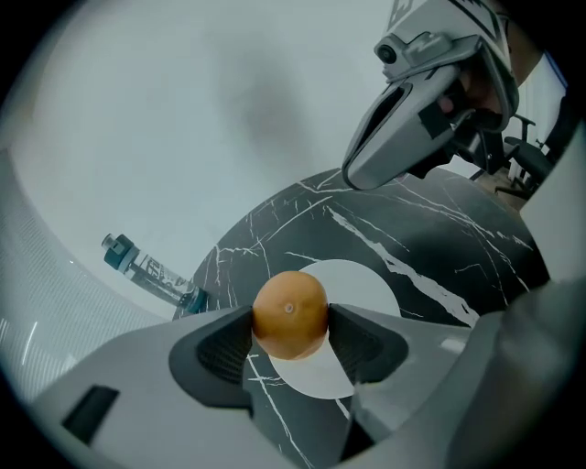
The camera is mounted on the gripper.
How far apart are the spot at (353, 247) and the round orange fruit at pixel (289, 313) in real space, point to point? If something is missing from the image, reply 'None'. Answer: 14.4 centimeters
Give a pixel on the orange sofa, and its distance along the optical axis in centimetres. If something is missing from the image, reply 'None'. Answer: None
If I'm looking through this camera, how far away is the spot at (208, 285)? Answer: 32.3 centimeters
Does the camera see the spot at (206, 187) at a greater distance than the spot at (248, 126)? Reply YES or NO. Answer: YES
